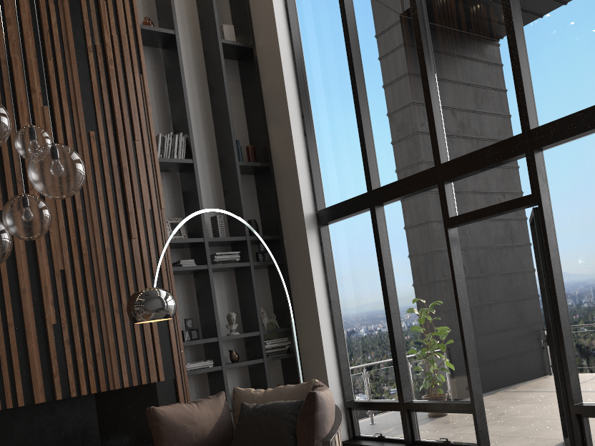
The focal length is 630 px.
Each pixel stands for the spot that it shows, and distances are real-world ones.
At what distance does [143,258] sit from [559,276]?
3558 mm

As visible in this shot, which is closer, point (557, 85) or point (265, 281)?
point (557, 85)

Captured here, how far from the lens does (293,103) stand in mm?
6951

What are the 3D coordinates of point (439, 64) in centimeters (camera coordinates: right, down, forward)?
(122, -134, 560)

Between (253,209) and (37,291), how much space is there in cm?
276

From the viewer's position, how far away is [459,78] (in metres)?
5.43

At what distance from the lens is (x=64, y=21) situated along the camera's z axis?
19.3ft

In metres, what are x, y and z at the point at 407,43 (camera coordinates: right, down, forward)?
(0.98, -1.59, 5.90)

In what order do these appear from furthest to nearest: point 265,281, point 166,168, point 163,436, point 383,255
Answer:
point 265,281
point 166,168
point 383,255
point 163,436

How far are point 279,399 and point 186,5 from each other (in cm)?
469

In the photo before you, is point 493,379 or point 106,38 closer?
point 106,38

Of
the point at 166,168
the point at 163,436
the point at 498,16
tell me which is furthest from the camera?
the point at 166,168

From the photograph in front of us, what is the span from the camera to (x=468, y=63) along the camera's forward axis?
5355 mm

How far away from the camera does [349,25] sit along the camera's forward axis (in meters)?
6.39

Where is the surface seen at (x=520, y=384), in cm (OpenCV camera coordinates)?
(331, 239, 905)

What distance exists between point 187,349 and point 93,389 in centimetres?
130

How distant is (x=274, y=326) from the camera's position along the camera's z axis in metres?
7.08

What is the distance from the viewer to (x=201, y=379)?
6.39 m

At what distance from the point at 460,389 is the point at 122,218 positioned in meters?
3.41

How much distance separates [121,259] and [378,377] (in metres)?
2.76

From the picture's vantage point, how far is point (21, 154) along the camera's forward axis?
299 centimetres

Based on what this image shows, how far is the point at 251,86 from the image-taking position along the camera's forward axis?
7.38 metres

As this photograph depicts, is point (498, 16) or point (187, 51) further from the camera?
point (187, 51)
